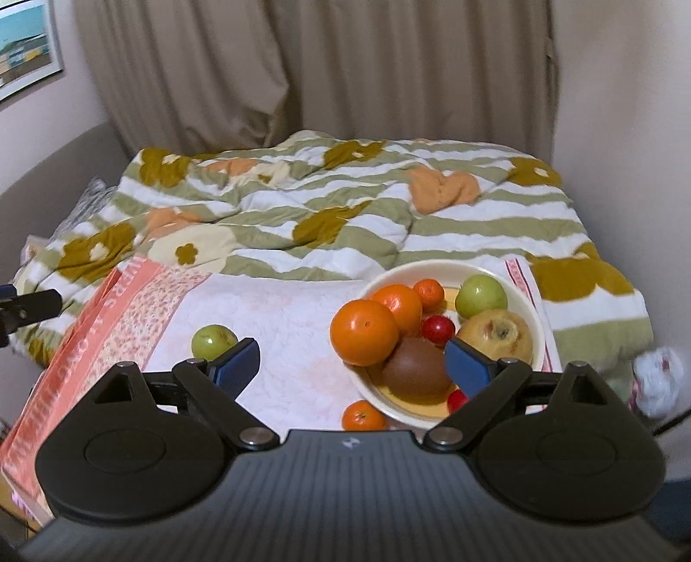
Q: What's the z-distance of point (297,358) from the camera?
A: Maybe 13.0 in.
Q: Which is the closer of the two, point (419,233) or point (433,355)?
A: Point (433,355), I think.
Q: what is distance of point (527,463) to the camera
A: Maybe 1.7 in.
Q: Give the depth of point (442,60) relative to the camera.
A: Looks like 42.1 in.
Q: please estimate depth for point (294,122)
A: Close to 52.8 in.
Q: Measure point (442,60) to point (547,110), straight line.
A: Straight line: 18.6 in.
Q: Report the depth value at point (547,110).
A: I'd estimate 39.4 in.
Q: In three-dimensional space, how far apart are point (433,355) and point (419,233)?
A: About 21.9 in apart.
